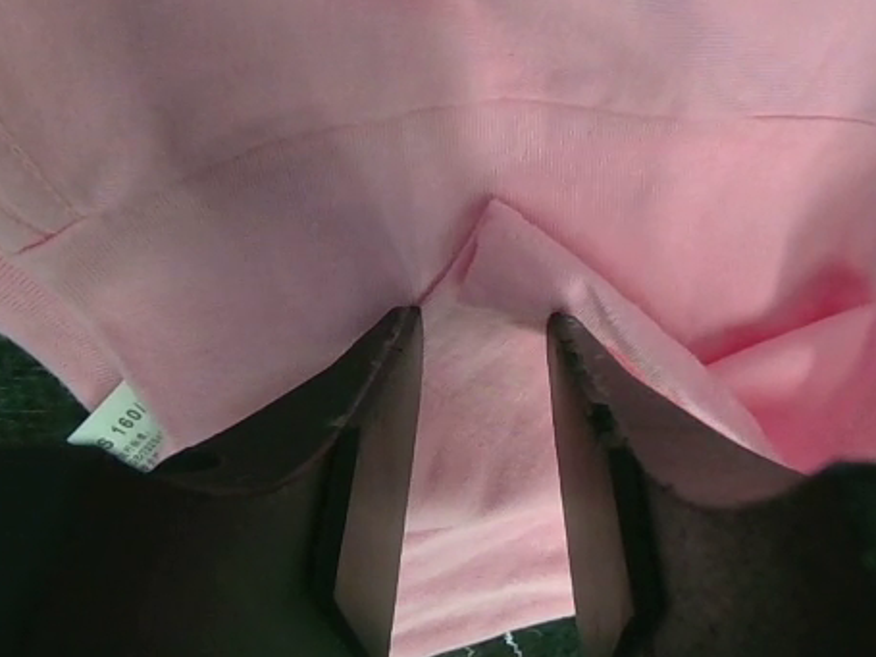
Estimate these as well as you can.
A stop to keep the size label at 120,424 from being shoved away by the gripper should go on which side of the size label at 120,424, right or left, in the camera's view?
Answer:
left
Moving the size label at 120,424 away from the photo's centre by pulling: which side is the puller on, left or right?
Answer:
left
